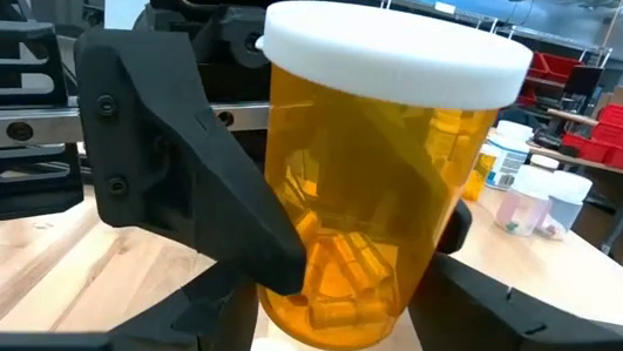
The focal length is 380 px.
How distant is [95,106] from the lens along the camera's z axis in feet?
0.327

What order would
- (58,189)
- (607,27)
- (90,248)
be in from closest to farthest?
(58,189)
(90,248)
(607,27)

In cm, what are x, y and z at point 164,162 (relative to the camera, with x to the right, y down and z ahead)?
(-4.5, -0.4, 11.3)

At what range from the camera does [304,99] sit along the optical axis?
0.066 metres

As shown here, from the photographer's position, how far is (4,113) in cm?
10.8

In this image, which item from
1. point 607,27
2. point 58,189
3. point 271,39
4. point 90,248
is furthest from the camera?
point 607,27

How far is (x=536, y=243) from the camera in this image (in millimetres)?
356

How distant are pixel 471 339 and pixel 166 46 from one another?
0.102m

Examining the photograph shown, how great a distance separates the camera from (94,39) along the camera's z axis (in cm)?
9.6

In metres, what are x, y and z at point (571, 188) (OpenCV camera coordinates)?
(0.243, 0.012, 0.364)

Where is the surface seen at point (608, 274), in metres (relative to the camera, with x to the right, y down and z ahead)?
(0.249, 0.083, 0.326)

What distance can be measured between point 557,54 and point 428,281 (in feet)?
17.049

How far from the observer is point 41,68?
0.110m

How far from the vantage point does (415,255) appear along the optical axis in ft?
0.256

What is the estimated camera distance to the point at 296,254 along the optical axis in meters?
0.072

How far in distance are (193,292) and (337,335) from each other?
1.38 inches

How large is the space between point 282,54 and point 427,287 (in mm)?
61

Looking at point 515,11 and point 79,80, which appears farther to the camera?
point 515,11

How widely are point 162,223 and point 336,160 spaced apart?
7.1 centimetres

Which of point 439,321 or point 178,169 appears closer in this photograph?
point 439,321

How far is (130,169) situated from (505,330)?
0.102 m

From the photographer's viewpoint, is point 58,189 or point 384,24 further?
point 58,189

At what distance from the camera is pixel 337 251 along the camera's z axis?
7.6cm
